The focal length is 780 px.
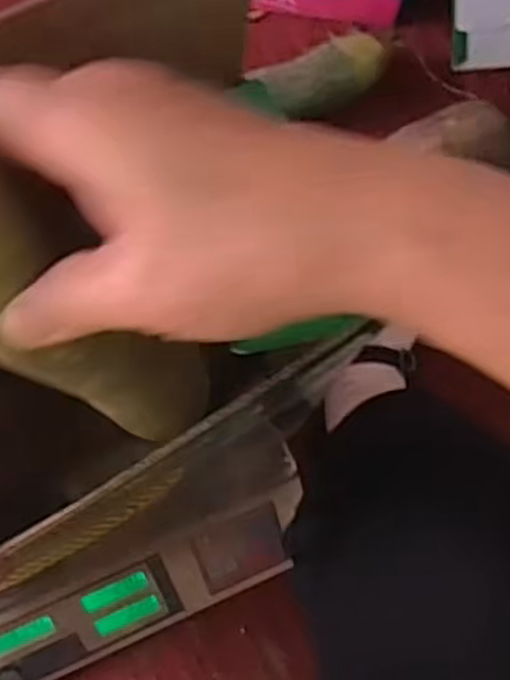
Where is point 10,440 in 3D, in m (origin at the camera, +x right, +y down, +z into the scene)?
(-0.173, 0.074, 0.549)

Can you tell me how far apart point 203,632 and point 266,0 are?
604mm

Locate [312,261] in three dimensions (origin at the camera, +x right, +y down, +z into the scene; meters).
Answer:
(0.014, -0.017, 0.193)

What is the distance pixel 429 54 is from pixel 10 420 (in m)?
0.573

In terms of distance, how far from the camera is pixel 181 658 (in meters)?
0.655

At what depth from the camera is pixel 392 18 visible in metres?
0.827

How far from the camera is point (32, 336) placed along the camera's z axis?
237 millimetres

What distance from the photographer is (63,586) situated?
600 millimetres

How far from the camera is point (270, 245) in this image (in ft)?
0.632

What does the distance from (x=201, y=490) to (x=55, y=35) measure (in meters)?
0.359

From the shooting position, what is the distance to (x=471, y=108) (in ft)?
2.498

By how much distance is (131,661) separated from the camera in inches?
25.60

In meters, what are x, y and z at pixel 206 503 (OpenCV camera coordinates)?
(-0.039, 0.131, 0.603)

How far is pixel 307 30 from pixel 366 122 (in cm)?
10.6

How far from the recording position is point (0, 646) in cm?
59.5

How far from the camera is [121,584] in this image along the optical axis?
61.6 cm
